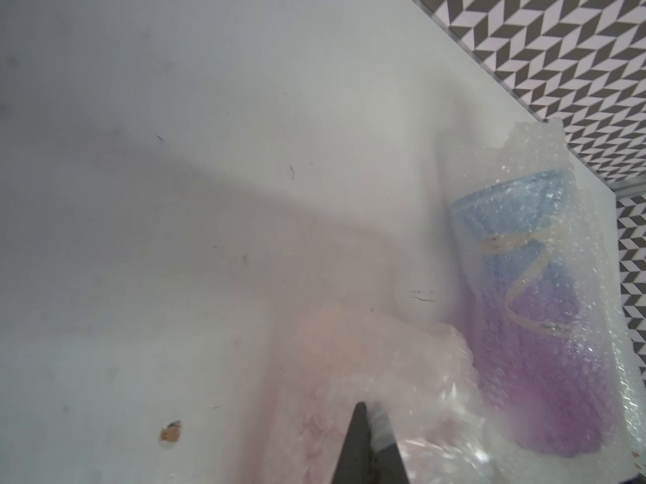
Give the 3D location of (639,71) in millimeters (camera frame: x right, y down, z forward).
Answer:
(453, -230, 357)

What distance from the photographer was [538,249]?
20.7 centimetres

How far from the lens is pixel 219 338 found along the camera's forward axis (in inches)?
6.60

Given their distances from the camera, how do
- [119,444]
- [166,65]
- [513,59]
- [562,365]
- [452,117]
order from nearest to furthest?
[119,444] < [166,65] < [562,365] < [452,117] < [513,59]

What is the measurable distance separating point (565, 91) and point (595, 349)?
1.329 feet

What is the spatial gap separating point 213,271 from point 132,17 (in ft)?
0.475

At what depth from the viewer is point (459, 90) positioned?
1.083 feet

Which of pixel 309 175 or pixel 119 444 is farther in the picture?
pixel 309 175

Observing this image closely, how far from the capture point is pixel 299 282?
0.196 metres

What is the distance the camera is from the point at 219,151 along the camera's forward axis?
0.182 metres

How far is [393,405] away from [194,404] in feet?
0.370

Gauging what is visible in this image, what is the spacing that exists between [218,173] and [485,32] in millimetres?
389

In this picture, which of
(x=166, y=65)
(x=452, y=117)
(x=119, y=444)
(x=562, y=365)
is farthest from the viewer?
(x=452, y=117)

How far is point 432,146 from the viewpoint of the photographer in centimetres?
29.0

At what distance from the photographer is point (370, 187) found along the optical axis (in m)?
0.239

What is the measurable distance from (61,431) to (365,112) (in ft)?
0.900

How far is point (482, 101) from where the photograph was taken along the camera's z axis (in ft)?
1.170

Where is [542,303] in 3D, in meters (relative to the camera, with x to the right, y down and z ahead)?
(0.178, 0.047, 0.204)

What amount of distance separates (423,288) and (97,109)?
10.30 inches

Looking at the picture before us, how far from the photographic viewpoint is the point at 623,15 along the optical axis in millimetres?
302

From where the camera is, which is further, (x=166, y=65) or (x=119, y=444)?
(x=166, y=65)

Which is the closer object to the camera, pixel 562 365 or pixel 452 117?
pixel 562 365

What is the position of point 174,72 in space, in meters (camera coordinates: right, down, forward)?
(-0.089, -0.097, 0.176)
